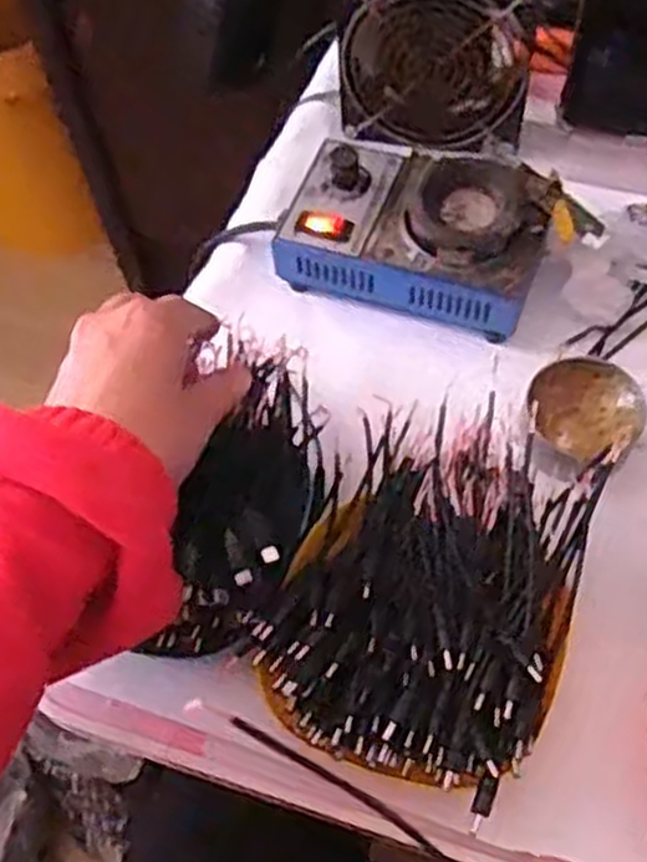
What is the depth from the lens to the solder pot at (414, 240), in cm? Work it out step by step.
Opposite edges: (293, 196), (541, 261)
Actual span parallel to the image plane ≈ 15.2 cm
Span in pixels = √((541 - 293)² + (261 - 196)²) = 256 px
Focal length ≈ 970 px
Distance from the camera = focal length · actual span / span in pixels = 970 · 15.2 / 256 = 57.6 cm
